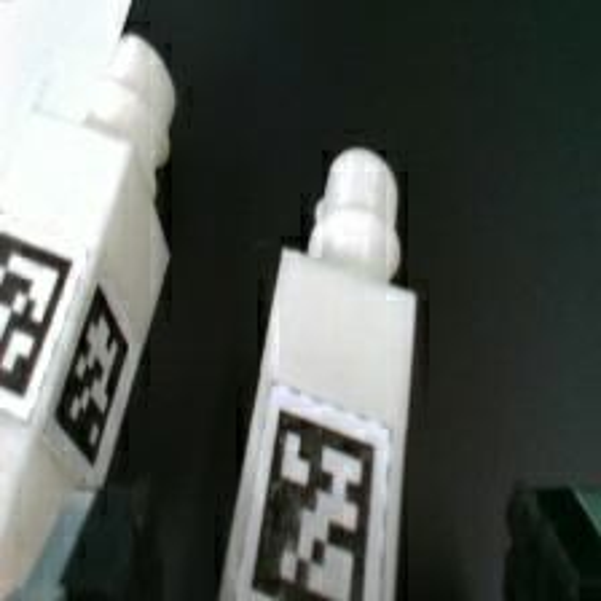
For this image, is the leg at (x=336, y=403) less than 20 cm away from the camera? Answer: Yep
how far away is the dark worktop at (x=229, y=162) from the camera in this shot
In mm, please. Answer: 143
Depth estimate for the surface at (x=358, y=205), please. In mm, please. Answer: 108
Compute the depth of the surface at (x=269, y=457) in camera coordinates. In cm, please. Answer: 8.2
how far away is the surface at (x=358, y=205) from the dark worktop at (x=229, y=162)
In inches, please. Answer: 2.1
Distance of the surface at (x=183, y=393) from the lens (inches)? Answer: 4.7
